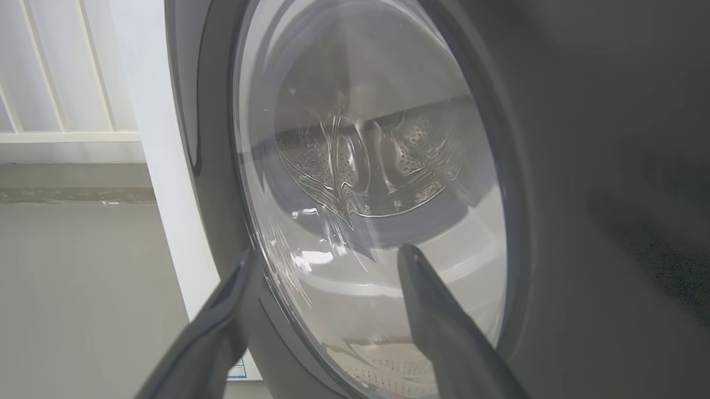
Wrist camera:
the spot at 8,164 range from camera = 47.4 in
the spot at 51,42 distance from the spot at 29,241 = 23.9 in
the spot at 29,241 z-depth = 35.8 in
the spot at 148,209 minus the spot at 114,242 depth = 6.0 in
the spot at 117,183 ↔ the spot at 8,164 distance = 19.9 in
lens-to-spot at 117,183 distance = 44.9 in
